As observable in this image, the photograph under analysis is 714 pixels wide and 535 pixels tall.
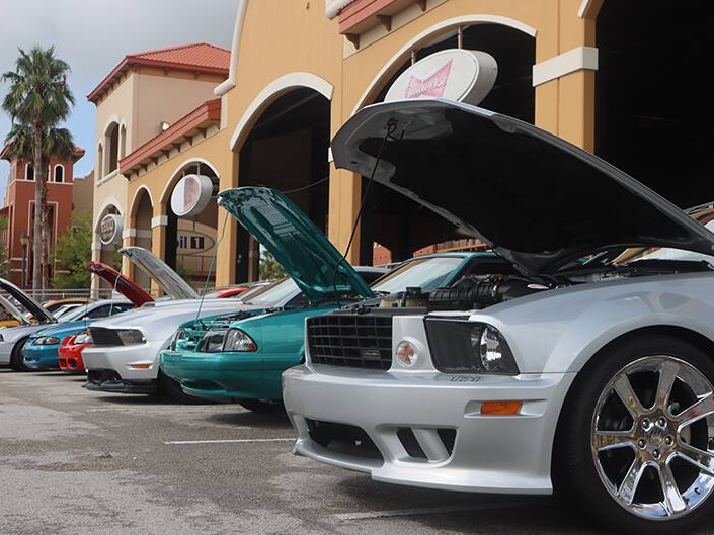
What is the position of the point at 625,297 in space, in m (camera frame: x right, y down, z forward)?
(1.11, 0.13, 3.97)

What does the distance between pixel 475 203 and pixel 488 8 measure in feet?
30.6

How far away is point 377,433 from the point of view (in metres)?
4.00

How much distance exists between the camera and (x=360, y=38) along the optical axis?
17.7 metres

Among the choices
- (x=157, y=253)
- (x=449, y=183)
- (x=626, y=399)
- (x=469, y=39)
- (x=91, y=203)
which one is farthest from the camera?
(x=91, y=203)

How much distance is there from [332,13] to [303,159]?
11.4 metres

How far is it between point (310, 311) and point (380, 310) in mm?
3293

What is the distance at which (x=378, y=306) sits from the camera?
16.1 ft

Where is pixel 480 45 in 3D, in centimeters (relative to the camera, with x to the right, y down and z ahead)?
(236, -425, 1830)

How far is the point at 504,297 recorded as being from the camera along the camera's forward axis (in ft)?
14.9

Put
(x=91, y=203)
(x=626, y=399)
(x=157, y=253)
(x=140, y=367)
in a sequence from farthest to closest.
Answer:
(x=91, y=203) → (x=157, y=253) → (x=140, y=367) → (x=626, y=399)

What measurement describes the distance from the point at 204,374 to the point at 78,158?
3670 centimetres

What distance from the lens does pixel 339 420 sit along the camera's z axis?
13.7ft

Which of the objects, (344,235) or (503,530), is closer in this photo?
(503,530)

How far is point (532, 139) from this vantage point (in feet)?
14.0

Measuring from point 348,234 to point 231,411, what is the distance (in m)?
8.94

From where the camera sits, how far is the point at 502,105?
21.9 metres

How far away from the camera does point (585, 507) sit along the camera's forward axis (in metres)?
3.84

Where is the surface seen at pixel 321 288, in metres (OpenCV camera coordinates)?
(-0.28, 0.17, 7.58)

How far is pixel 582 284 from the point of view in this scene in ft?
13.8

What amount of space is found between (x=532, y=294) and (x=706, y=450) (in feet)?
3.18

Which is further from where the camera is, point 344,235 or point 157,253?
point 157,253

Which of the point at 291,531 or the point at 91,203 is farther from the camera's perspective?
the point at 91,203
